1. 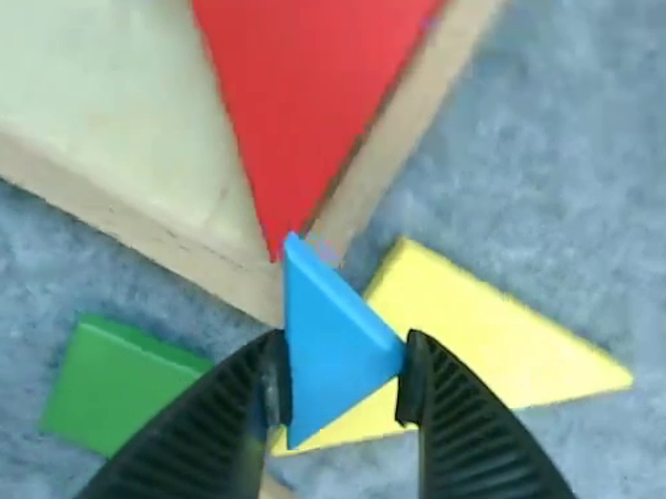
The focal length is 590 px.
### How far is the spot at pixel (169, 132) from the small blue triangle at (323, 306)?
55 millimetres.

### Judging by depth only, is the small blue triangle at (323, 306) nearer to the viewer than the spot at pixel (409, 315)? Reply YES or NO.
YES.

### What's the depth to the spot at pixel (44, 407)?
164 millimetres.

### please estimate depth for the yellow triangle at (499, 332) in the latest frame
139 millimetres.

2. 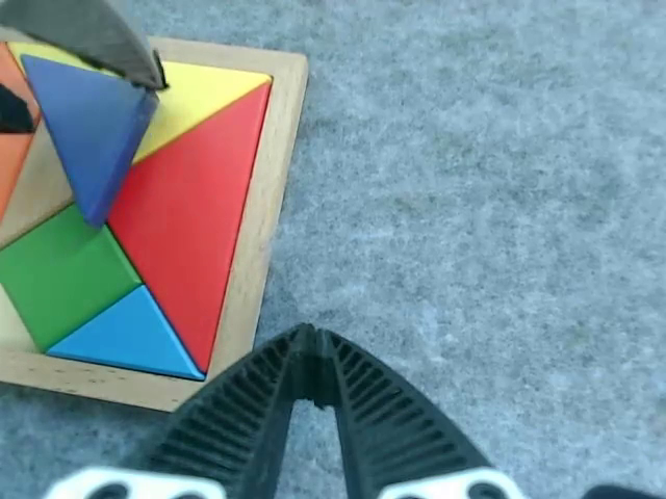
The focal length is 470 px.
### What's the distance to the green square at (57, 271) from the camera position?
140 millimetres.

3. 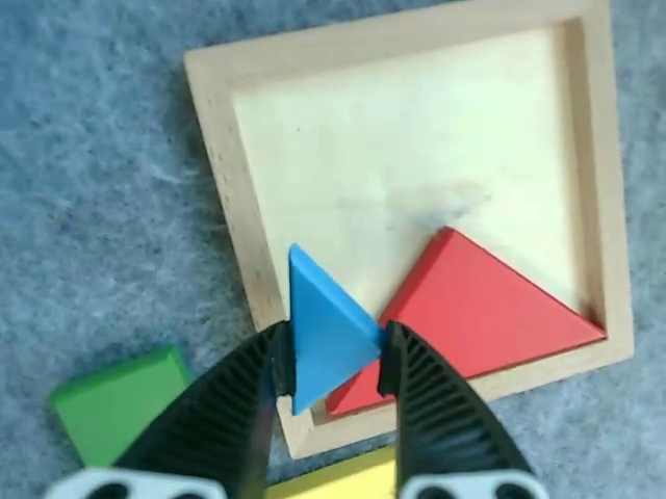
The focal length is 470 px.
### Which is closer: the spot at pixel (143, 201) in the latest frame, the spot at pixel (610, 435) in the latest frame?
The spot at pixel (143, 201) in the latest frame.

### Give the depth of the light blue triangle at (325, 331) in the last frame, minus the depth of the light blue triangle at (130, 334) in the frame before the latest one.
-21 millimetres.

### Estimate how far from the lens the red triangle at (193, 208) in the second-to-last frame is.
145 millimetres.

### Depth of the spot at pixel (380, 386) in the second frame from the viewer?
97 millimetres.

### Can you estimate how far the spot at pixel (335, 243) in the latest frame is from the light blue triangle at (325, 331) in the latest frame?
33 millimetres.

